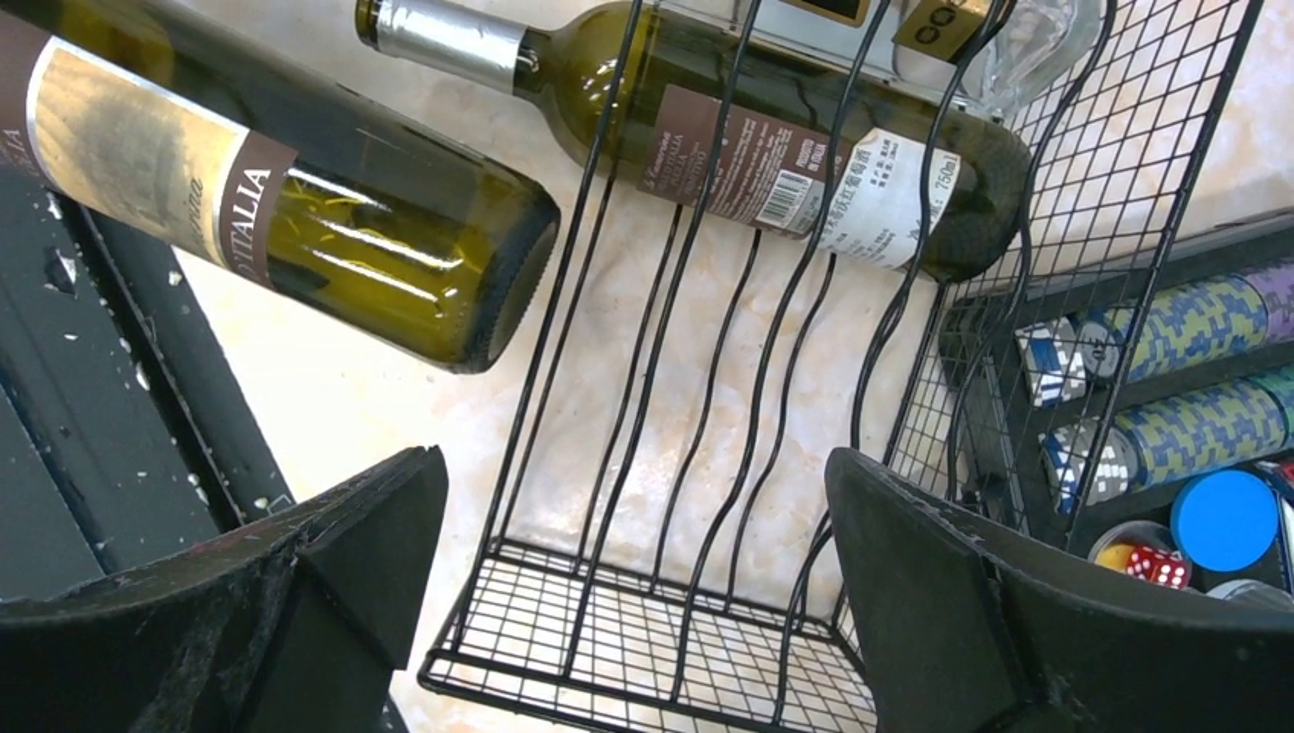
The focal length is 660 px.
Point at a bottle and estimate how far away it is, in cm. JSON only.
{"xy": [217, 148], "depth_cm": 19.2}
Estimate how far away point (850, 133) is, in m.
0.264
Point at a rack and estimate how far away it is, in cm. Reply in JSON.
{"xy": [608, 634], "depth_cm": 36.7}
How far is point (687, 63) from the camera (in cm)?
26.0
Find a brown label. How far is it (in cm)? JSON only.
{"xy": [766, 191], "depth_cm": 27.5}
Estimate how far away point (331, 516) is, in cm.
9.9
